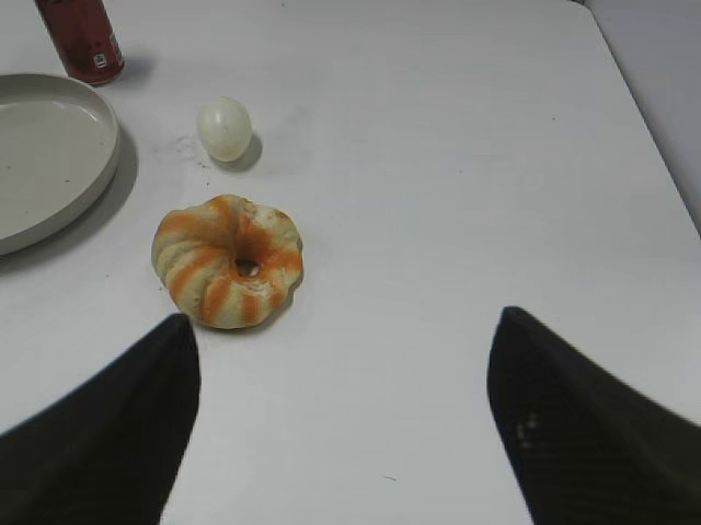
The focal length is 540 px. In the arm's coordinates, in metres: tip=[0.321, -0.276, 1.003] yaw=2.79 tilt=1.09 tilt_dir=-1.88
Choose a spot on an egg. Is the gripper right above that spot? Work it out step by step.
Egg: pixel (225, 130)
Going straight down, the gripper lands: below the image
Gap right in the image ≈ -0.113 m
Gap up in the image ≈ 0.304 m
Image right, in the arm's axes = (cos(yaw), sin(yaw)) = (cos(2.79), sin(2.79)) = (-0.939, 0.344)
Image up, in the arm's axes = (-sin(yaw), cos(yaw)) = (-0.344, -0.939)
Move = gap right * image right + gap up * image up = -0.113 * (-0.939, 0.344) + 0.304 * (-0.344, -0.939) = (0.002, -0.324) m
Target = tip + move = (0.321, -0.276) + (0.002, -0.324) = (0.323, -0.600) m
Distance to move = sqrt(0.002^2 + (-0.324)^2) = 0.324 m
Lined up (within 0.02 m)? 0.324 >= 0.02, so no
